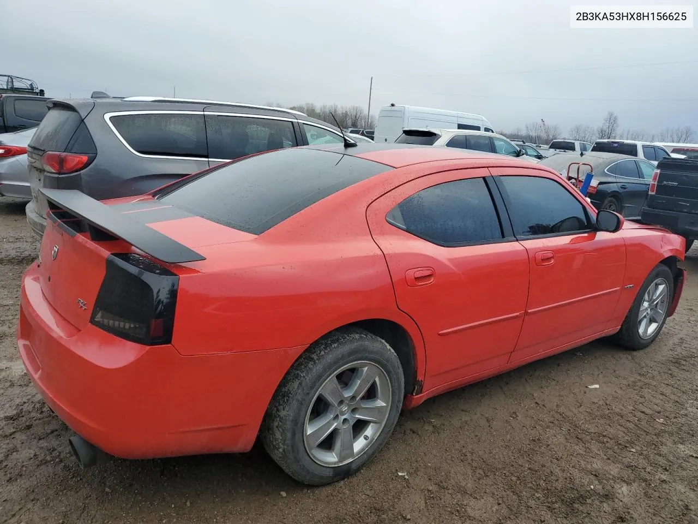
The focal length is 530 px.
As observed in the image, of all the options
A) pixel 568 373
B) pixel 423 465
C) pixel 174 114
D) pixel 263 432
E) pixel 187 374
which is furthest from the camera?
pixel 174 114

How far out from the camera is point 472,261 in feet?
9.21

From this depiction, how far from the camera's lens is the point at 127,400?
1882mm

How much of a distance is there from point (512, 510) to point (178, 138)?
435cm

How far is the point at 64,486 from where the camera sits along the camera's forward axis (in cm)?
231

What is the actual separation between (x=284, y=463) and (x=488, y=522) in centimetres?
93

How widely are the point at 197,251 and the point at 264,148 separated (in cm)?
396

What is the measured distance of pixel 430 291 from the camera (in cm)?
260

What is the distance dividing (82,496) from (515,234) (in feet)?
8.52

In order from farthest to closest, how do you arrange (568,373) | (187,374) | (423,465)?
(568,373) → (423,465) → (187,374)

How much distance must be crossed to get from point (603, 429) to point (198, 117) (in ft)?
14.7

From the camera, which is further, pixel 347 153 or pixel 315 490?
pixel 347 153

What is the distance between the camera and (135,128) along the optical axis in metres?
4.86

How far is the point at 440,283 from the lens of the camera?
2.63 meters

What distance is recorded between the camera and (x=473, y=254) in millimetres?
2840

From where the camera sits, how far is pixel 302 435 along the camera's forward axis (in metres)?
2.27

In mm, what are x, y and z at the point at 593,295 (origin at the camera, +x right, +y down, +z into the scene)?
(1676, 227, 3611)

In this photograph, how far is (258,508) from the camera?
2283mm

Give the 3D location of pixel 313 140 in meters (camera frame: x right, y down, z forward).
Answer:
(-0.43, -1.46, 6.30)

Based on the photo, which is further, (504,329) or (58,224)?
(504,329)

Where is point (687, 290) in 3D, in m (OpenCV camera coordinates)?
(4.25, 0.35, 6.60)

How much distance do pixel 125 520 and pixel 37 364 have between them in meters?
0.76

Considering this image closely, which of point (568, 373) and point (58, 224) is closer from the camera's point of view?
point (58, 224)
